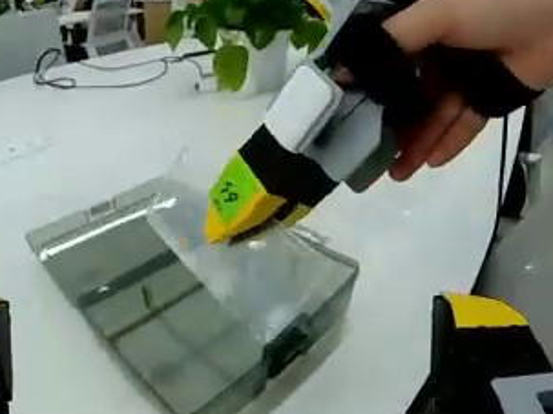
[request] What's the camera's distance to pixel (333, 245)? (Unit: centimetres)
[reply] 35.7
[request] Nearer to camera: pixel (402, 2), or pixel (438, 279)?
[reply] pixel (402, 2)
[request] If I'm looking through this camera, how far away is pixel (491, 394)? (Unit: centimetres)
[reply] 6.5
